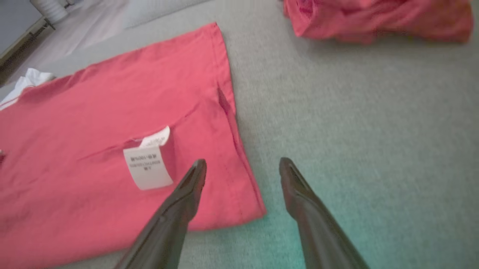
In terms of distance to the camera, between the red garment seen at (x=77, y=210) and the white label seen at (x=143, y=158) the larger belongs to the red garment.
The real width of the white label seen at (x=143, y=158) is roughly 2.5 cm.
